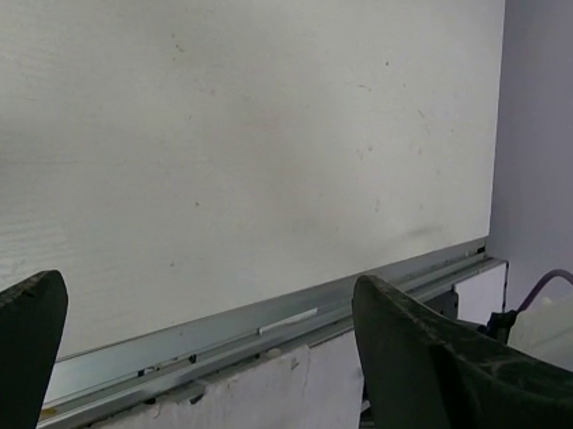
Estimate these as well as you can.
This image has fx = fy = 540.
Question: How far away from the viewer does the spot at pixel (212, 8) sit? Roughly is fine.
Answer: 30 cm

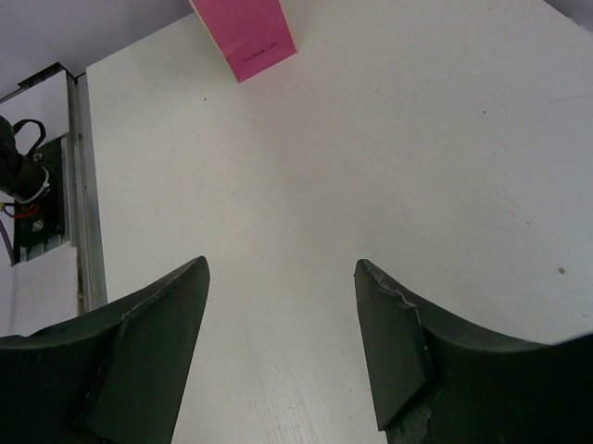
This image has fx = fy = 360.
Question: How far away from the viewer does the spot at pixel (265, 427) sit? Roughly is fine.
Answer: 35 cm

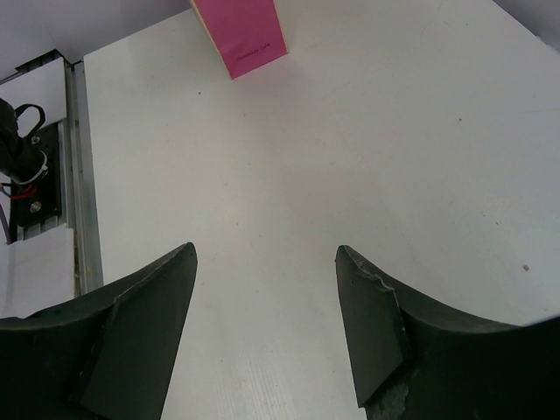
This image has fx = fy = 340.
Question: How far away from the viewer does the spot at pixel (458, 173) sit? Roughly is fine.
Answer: 42 cm

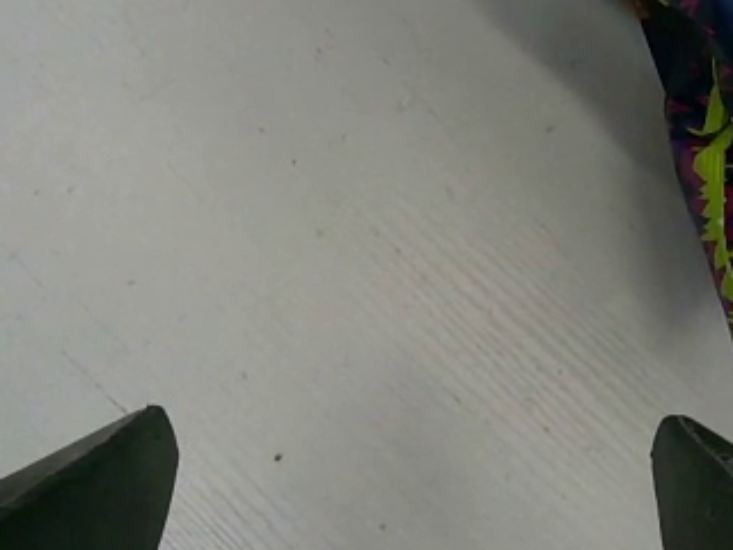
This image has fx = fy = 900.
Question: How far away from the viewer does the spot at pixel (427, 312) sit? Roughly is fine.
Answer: 28 cm

